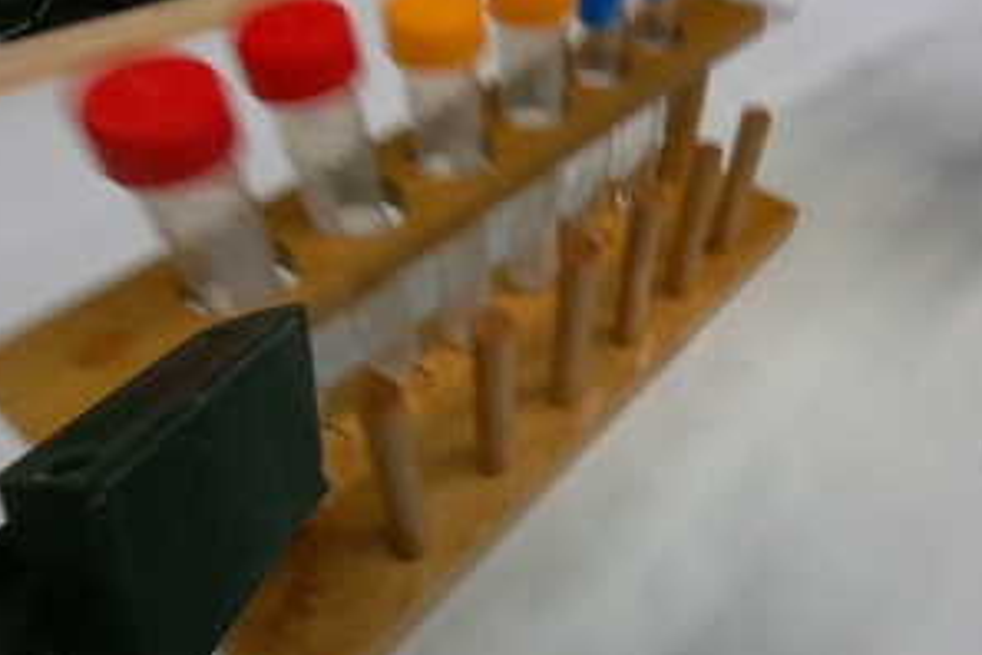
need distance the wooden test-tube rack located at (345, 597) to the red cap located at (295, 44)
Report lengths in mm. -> My estimate is 124 mm.
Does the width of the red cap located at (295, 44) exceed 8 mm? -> yes
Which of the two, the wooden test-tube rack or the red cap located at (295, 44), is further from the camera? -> The wooden test-tube rack is deeper.
